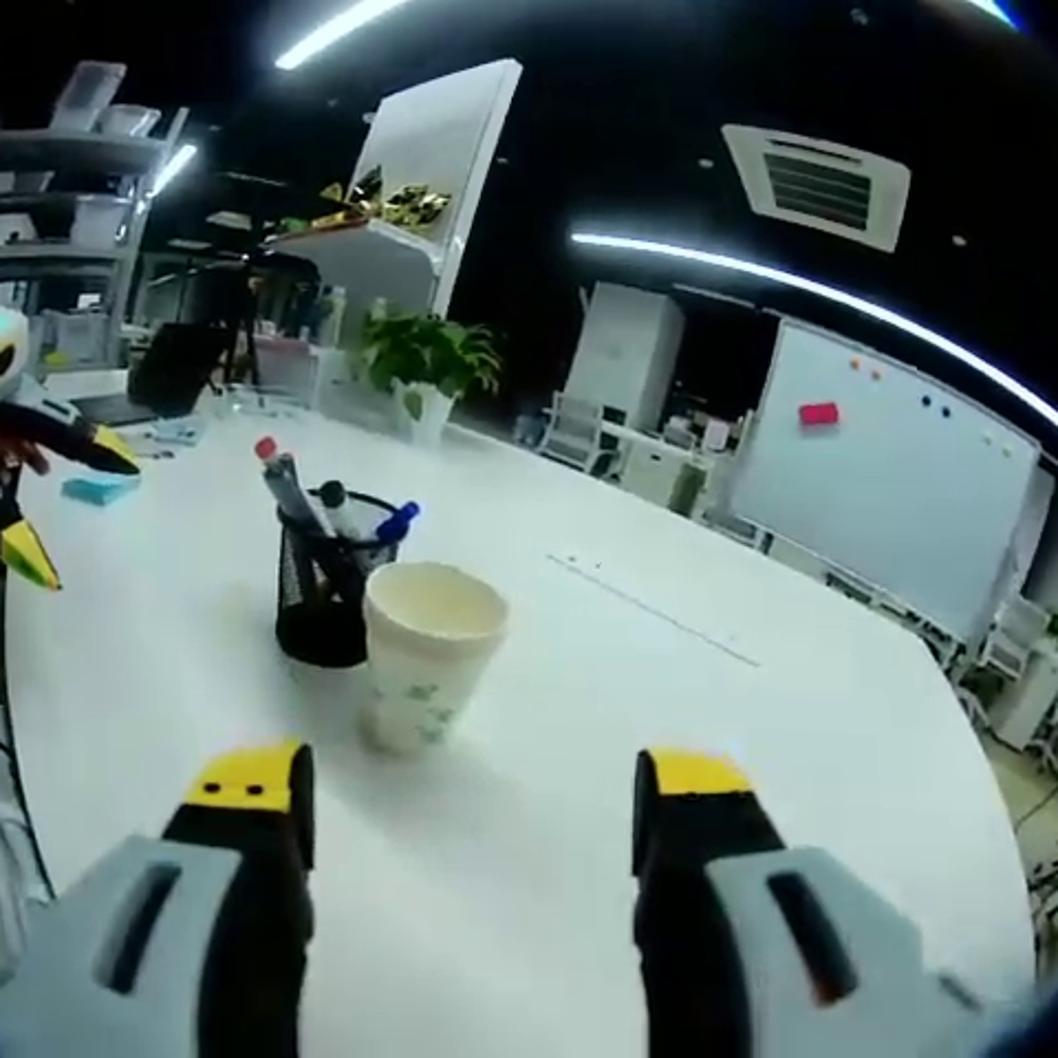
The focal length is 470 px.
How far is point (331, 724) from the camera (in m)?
0.25
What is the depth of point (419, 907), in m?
0.15
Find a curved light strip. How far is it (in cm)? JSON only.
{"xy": [702, 254], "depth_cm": 321.2}
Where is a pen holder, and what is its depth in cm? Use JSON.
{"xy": [322, 571], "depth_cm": 26.9}
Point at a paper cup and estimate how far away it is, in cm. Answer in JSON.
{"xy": [406, 717], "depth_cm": 22.5}
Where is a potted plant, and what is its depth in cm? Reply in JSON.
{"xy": [426, 362], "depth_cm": 96.4}
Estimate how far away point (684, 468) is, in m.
2.98
